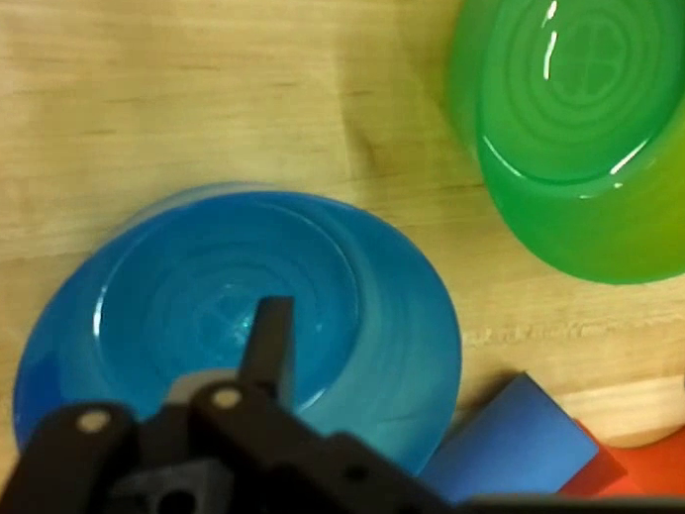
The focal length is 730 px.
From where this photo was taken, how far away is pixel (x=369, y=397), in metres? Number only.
0.238
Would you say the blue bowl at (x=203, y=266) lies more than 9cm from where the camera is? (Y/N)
Y.
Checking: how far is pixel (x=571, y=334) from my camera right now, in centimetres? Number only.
27.9
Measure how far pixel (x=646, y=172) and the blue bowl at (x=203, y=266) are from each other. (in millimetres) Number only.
153
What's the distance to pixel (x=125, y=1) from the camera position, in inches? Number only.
7.6
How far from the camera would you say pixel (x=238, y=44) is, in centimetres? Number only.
20.5
